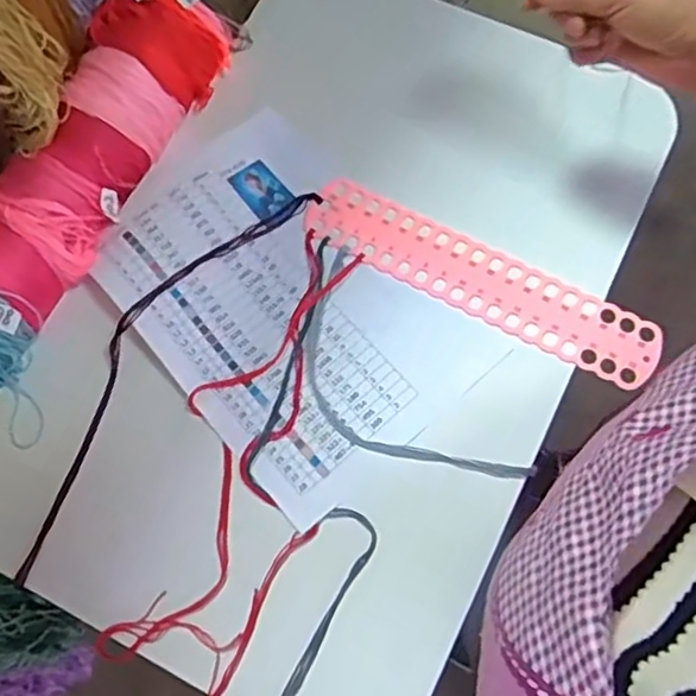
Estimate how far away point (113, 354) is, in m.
0.55
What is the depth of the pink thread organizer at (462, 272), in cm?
59.0
